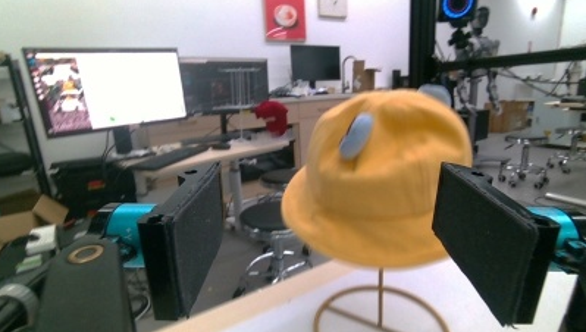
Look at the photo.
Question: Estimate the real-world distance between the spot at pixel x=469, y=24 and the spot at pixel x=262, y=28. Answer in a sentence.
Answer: Measured point to point, the spot at pixel x=469, y=24 and the spot at pixel x=262, y=28 are 2.45 m apart.

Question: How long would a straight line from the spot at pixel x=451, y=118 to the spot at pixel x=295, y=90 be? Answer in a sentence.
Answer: The direct distance between the spot at pixel x=451, y=118 and the spot at pixel x=295, y=90 works out to 2.92 m.

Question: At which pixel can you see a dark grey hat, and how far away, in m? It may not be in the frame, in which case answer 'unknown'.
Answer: unknown

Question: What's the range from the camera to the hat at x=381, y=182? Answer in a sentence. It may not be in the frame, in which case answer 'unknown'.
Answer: The range from the camera to the hat at x=381, y=182 is 0.27 m.

